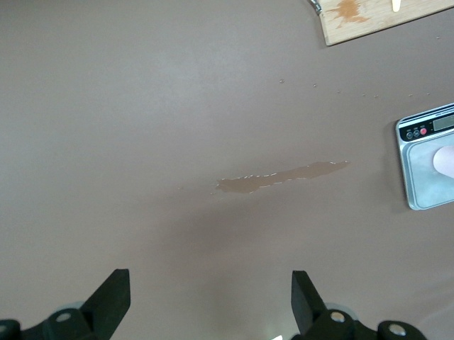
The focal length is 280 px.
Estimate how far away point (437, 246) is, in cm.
62.6
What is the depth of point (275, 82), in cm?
53.8
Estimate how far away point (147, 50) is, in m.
0.514
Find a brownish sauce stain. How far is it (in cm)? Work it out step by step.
Location: (277, 178)
Edges: (217, 189), (347, 165)
Size in the image = √((347 - 217)² + (189 - 165)²) = 132 px
Physical size ≈ 27.8 cm
Distance from the camera = focal length × physical size / size in the image = 280 × 27.8 / 132 = 59.0 cm
